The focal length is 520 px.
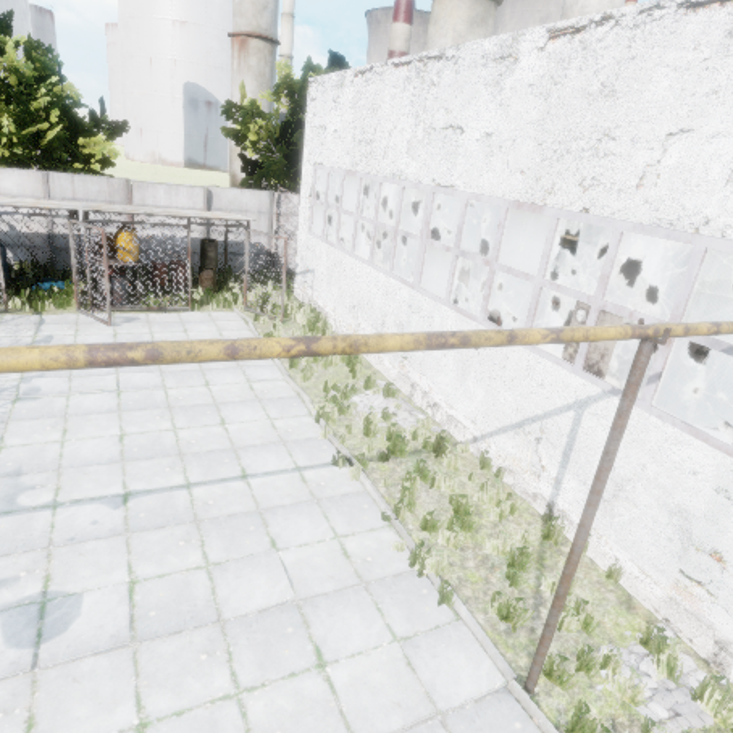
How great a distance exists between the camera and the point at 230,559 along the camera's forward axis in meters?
7.49

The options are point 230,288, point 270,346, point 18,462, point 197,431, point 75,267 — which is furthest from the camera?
point 230,288

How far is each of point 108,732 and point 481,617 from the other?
4591mm

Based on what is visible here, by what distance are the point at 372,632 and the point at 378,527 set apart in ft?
6.77

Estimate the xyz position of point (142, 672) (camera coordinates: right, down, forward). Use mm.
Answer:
(-2514, 3429, 5768)

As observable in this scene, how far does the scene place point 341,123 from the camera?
53.2 feet

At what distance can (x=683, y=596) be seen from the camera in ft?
23.3

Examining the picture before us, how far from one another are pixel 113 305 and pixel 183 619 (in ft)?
43.2

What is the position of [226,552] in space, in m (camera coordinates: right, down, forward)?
(-2.07, 2.75, 7.60)

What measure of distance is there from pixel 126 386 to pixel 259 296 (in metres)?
8.31

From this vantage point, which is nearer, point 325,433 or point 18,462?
point 18,462

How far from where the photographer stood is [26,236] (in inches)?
715

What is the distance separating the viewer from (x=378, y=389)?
13.1 metres

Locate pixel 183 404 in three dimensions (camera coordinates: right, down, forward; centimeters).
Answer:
(-415, 85, 1163)

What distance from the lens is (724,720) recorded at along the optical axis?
19.7 feet

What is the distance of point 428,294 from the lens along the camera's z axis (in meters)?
12.4

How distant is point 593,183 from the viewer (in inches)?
316

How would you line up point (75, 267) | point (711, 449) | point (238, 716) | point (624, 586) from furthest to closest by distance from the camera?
point (75, 267) → point (624, 586) → point (711, 449) → point (238, 716)

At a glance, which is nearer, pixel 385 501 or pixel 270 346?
pixel 270 346

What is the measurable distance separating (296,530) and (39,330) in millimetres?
11048

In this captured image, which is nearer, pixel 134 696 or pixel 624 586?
pixel 134 696

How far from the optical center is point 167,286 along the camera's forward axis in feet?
62.5

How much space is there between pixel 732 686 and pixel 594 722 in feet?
8.04
